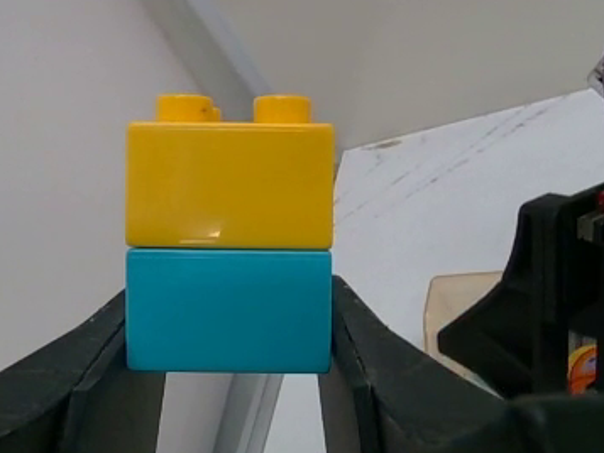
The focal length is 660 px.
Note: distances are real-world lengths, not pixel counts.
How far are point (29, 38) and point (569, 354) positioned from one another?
1.500ft

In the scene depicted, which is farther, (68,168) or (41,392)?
(68,168)

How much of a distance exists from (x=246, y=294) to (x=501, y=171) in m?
0.565

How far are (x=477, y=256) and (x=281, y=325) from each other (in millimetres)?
495

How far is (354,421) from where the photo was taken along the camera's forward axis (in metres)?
0.084

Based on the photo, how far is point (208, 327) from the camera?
4.13 inches

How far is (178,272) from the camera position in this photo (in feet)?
0.343

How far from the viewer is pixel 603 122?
612 mm

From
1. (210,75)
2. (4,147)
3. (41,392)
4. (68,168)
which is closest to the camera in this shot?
(41,392)

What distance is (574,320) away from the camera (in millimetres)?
259

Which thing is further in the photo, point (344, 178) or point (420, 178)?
point (344, 178)

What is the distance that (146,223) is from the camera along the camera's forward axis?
10.4cm

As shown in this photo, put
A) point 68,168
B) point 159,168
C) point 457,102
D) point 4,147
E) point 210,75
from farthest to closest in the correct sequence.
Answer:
point 210,75, point 457,102, point 68,168, point 4,147, point 159,168

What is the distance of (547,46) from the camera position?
62.5 cm

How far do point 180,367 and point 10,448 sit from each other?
0.046 m

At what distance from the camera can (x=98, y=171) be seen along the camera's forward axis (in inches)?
22.16

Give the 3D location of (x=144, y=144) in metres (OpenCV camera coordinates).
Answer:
(-0.025, -0.013, 0.103)

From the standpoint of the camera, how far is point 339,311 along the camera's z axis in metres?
0.115

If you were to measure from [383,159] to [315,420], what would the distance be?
310mm

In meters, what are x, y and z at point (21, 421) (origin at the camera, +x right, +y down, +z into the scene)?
(-0.029, 0.020, 0.066)

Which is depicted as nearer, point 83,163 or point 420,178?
point 83,163

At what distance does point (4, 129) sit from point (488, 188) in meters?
0.421

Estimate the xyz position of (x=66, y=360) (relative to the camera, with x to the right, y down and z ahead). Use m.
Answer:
(-0.033, 0.019, 0.092)
